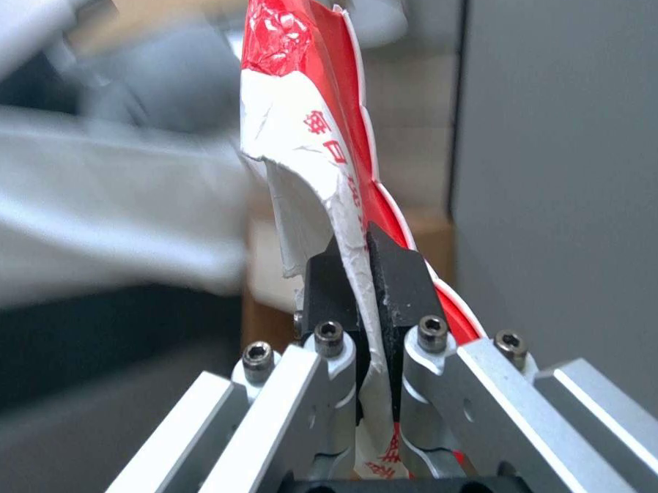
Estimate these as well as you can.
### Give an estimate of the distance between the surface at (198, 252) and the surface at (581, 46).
About 0.813 m, straight-line.

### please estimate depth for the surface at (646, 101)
About 0.631 m.

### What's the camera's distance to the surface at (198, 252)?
Its depth is about 0.729 m.

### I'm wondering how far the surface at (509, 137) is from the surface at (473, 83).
It's about 0.126 m.

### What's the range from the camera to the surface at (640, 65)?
Maybe 0.632 m.

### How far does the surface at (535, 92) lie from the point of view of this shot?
0.736 m or so.

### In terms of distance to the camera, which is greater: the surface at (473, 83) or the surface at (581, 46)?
The surface at (473, 83), by depth.

